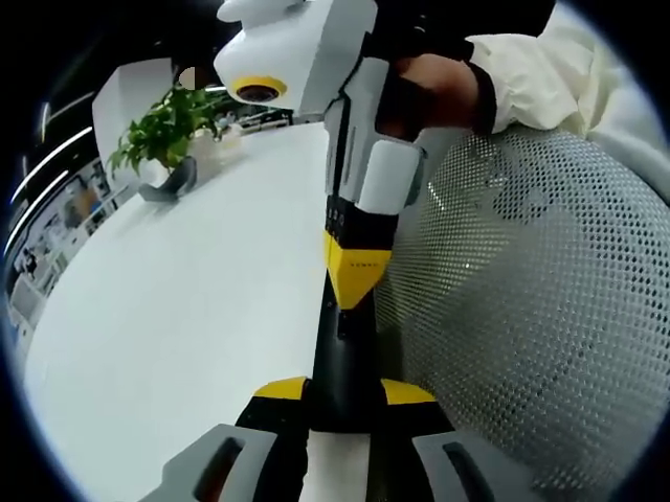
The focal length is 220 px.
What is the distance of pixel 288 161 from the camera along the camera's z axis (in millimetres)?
463

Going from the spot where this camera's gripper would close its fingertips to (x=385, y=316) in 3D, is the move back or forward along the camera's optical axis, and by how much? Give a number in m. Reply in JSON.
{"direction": "forward", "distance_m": 0.032}

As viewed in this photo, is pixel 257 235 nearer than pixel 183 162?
Yes

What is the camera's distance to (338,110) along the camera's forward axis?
0.308 feet

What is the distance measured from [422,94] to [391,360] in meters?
0.148

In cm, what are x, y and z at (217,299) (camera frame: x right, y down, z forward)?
(-11.7, 2.8, 17.4)

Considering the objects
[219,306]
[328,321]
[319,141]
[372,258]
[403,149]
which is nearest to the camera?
[403,149]

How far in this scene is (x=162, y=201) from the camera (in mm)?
348

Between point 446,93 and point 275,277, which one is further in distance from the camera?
point 275,277

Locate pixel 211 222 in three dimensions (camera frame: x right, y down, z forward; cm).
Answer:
(-20.1, -7.0, 28.2)

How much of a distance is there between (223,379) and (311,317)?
80 mm

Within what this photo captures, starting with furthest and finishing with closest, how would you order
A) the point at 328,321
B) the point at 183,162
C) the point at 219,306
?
the point at 183,162
the point at 219,306
the point at 328,321

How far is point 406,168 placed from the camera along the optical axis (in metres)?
0.072

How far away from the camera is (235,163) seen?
54.0 cm

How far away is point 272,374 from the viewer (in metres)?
0.125

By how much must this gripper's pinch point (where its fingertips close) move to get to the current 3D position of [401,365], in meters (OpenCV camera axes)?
(0.037, 0.011, 0.004)

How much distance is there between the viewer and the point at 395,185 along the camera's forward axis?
2.99 inches

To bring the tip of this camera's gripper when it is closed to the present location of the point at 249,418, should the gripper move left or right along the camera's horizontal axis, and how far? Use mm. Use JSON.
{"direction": "left", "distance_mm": 34}

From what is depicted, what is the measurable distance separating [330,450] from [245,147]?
0.952m

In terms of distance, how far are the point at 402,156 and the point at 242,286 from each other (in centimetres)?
17.2

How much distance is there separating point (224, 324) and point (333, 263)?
0.370 ft

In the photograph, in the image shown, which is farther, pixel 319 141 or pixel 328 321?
pixel 319 141

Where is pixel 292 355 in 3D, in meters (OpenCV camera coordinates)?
(-0.036, 0.057, 0.136)

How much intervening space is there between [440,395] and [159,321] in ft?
0.795

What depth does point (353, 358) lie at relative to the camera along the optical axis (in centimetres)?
10.7

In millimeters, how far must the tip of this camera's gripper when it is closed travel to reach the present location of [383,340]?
35

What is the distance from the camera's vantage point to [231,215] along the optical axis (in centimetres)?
28.6
